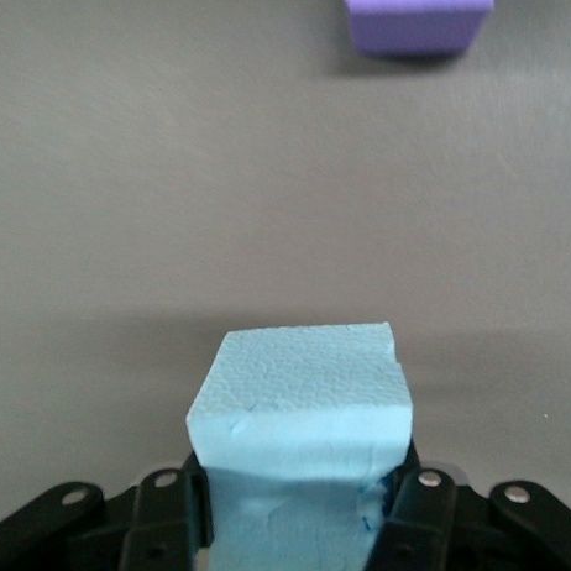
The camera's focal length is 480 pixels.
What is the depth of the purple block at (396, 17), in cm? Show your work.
Real span ≈ 6.2 cm
Edges: (347, 17), (485, 17)
Span in pixels = 485 - 347 = 138 px
Depth = focal length × real span / span in pixels = 480 × 6.2 / 138 = 21.6 cm
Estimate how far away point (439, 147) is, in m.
0.26
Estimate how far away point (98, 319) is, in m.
0.30
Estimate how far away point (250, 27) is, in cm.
26.6
